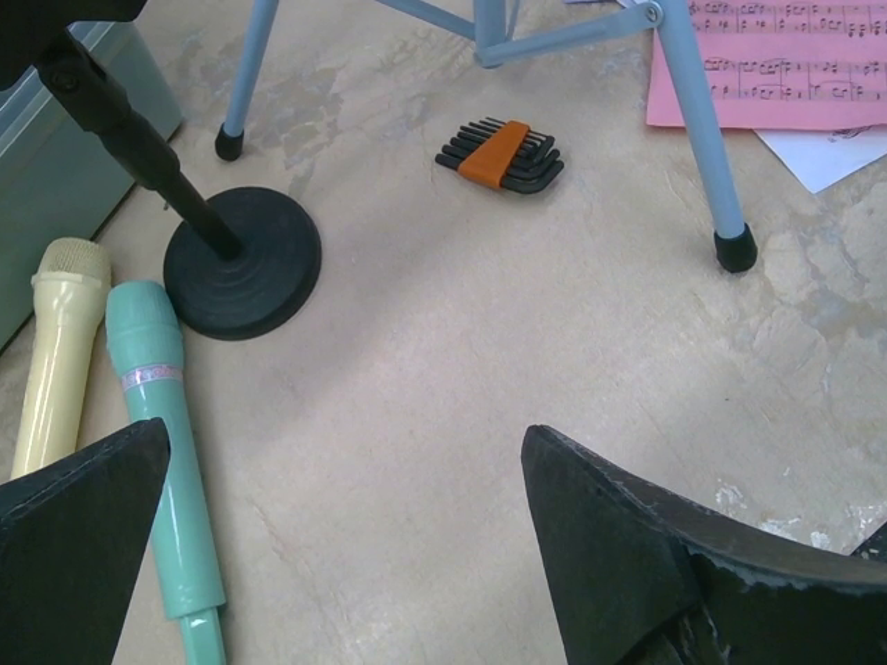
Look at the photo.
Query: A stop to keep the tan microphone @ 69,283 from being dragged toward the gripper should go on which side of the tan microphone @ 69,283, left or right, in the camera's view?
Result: right
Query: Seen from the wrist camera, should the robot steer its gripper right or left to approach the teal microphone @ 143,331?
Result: left
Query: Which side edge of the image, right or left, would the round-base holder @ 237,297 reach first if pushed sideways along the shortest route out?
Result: left
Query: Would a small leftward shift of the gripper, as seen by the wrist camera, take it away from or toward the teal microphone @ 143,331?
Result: toward
